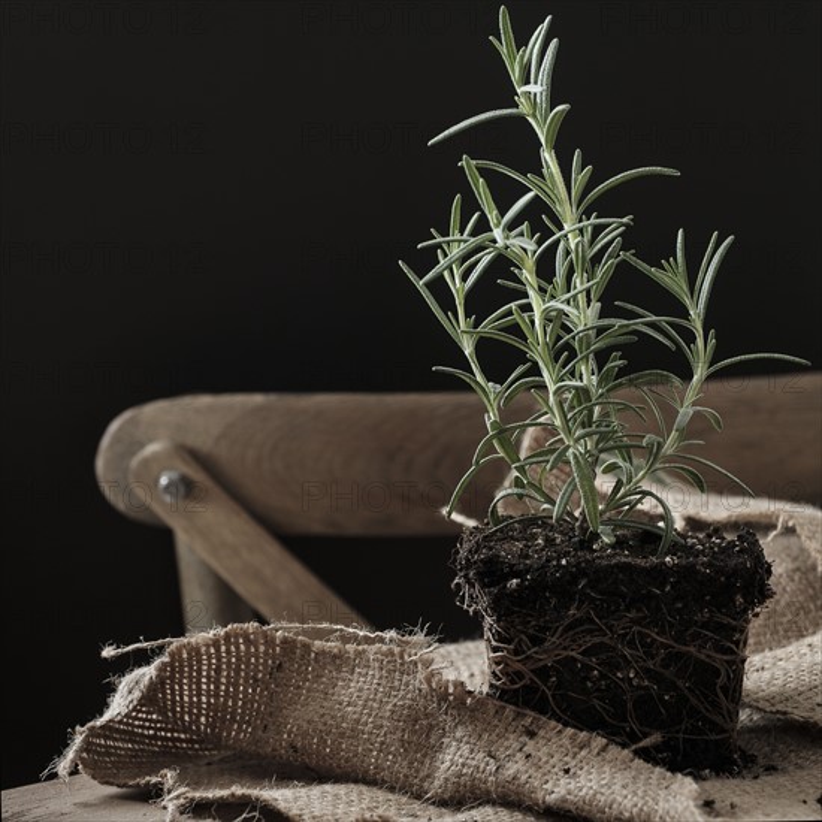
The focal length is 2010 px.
1. Estimate the physical length of the green rosemary sprig at <571, 322> from the picture.
18.5 centimetres
2. What's the camera depth reading for the green rosemary sprig at <571, 322>?
67.3 centimetres
